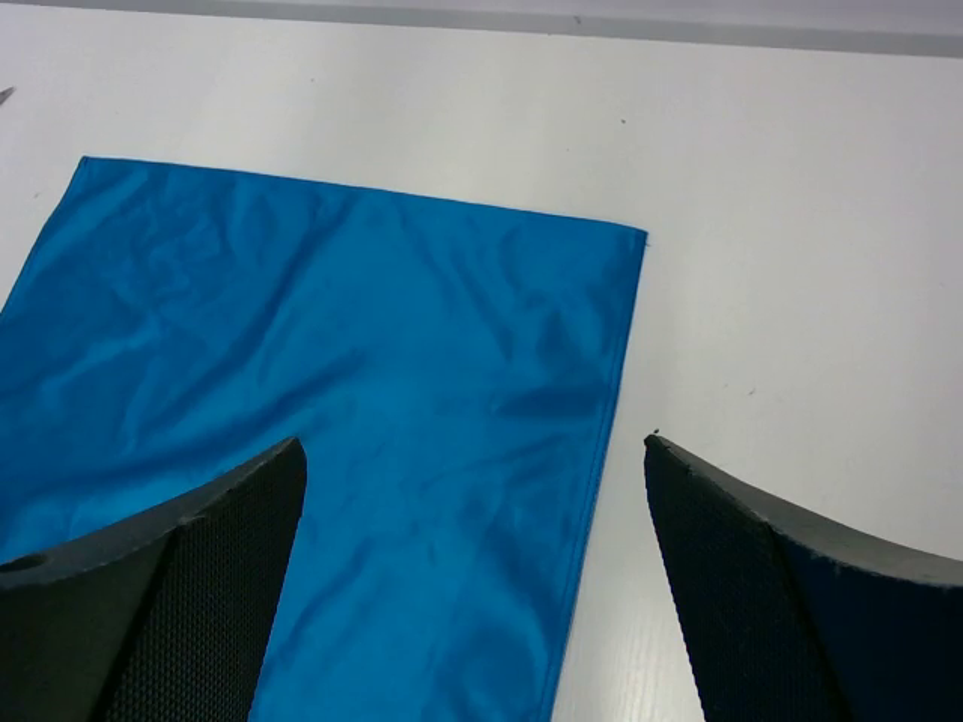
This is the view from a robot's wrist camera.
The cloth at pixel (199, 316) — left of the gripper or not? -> yes
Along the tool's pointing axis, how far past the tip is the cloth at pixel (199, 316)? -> Looks like 9.0 in.
